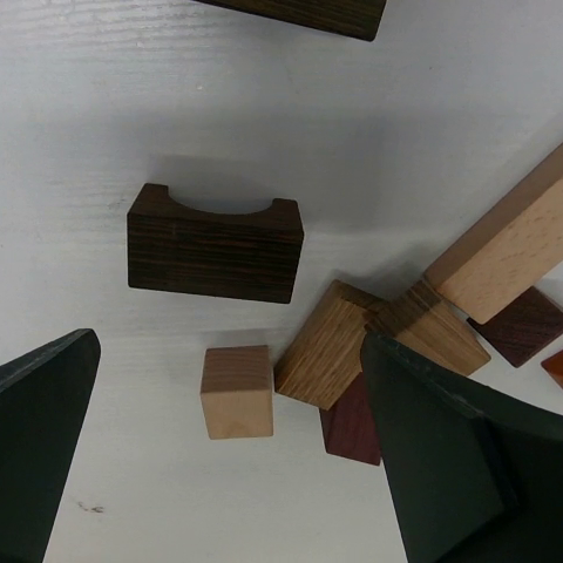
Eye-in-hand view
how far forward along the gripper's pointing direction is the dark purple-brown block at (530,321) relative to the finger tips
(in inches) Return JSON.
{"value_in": 1.2}
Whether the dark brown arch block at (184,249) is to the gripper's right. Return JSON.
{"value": false}
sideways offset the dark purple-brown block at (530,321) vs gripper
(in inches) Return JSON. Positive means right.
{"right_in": 5.0}
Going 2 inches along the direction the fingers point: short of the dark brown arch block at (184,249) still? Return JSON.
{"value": false}
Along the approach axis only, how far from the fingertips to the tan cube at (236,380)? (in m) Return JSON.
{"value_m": 0.014}
